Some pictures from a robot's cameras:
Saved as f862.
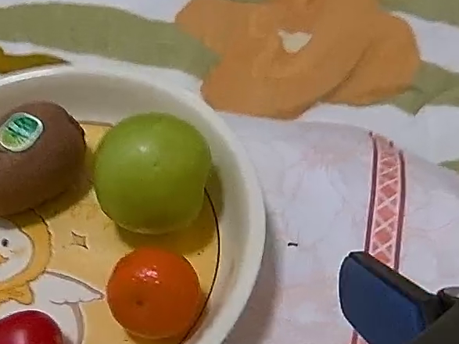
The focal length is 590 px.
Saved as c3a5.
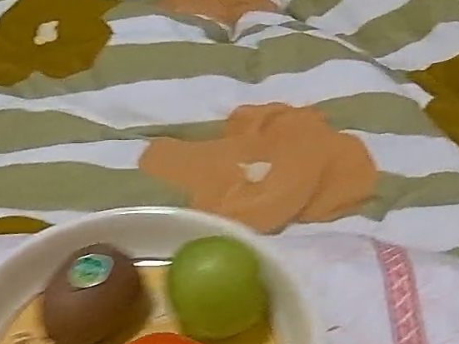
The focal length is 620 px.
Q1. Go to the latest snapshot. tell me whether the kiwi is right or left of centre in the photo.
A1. Left

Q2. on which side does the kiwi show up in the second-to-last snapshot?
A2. Left

